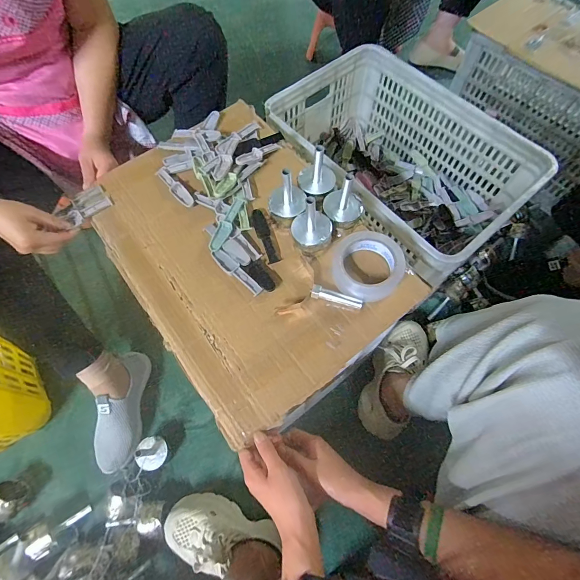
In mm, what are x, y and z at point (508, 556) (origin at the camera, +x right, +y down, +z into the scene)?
(216, 263, 334)

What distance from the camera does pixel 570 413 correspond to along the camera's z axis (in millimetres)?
313

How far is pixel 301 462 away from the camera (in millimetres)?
444

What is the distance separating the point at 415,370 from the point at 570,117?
0.741m

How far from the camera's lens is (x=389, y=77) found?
2.743ft

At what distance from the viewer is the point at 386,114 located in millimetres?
906

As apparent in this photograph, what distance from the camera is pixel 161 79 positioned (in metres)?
0.673

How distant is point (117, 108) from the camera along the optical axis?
67.9cm

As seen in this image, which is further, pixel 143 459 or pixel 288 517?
pixel 143 459

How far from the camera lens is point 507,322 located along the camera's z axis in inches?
15.32

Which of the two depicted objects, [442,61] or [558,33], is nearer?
[558,33]

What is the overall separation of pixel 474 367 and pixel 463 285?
1.448 ft

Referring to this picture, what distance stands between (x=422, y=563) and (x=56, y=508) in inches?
27.05

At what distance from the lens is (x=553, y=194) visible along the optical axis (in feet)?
3.018

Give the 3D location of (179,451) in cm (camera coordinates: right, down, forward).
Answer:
(-23.2, 33.8, 70.7)

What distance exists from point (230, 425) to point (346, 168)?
724 millimetres

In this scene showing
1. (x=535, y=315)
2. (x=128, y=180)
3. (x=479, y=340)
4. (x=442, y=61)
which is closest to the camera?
(x=535, y=315)

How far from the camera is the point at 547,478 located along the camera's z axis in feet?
1.091

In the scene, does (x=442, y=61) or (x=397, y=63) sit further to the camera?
(x=442, y=61)

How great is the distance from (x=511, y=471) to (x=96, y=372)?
0.678 m

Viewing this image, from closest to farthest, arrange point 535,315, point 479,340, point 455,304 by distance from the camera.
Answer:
point 535,315, point 479,340, point 455,304

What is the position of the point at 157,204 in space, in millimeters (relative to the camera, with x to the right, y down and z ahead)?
(-230, -150, 590)

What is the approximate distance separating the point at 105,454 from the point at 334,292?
56.9cm
